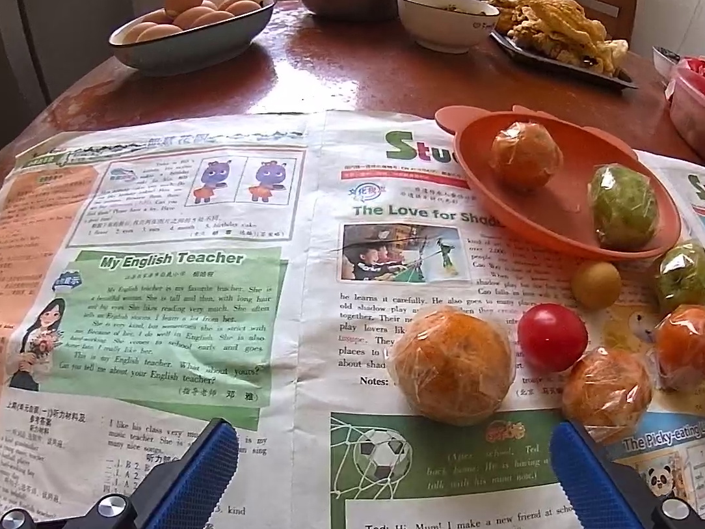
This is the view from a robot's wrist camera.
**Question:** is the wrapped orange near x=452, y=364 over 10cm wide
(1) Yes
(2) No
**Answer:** 2

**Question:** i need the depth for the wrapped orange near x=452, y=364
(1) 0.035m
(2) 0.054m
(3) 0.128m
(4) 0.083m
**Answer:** 3

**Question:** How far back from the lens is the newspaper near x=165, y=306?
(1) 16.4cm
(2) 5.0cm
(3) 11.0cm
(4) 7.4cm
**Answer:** 1

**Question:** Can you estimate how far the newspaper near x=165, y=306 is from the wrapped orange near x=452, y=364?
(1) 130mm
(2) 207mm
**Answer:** 1

